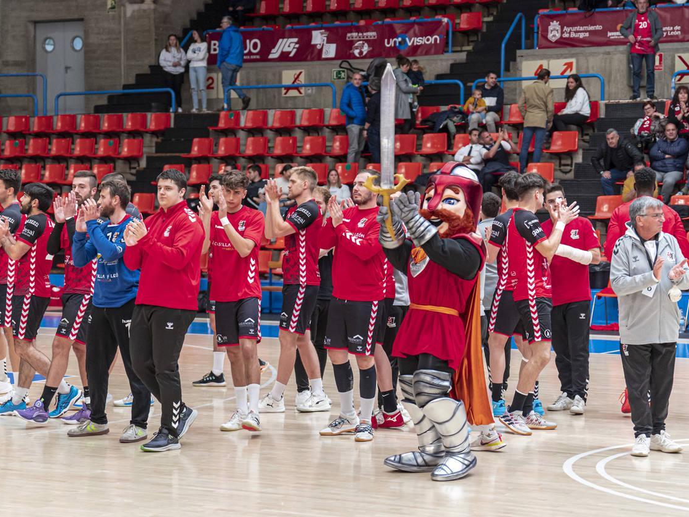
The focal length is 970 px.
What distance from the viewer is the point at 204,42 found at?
20880 millimetres

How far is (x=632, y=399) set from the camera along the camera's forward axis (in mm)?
6525

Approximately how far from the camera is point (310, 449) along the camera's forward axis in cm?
676

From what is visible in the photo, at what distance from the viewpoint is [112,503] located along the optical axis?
528 centimetres

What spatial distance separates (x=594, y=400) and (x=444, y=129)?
9289mm

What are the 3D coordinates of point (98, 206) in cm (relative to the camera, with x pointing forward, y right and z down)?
(674, -172, -36)

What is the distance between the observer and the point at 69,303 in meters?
7.66

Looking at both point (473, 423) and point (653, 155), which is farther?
point (653, 155)

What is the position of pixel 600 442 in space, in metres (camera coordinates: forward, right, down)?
(7.00, 1.85, 1.33)

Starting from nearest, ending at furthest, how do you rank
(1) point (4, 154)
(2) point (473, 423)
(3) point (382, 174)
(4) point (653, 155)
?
1. (3) point (382, 174)
2. (2) point (473, 423)
3. (4) point (653, 155)
4. (1) point (4, 154)

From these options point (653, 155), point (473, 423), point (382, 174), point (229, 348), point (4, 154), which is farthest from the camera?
point (4, 154)

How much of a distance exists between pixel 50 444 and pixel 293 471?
1.95 m

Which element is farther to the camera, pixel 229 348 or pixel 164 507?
pixel 229 348

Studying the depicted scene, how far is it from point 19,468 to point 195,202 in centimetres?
803

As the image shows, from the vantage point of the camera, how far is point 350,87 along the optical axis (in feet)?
56.5

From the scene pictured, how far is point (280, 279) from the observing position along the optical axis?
16756 mm

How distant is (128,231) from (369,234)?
5.70ft

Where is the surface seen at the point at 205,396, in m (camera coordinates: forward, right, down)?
(8.95, -1.29, 1.28)

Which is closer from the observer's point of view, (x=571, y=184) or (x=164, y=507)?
(x=164, y=507)

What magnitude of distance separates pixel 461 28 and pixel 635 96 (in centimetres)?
483

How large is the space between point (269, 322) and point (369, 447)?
27.4ft

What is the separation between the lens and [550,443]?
699cm

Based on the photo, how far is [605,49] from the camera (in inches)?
702
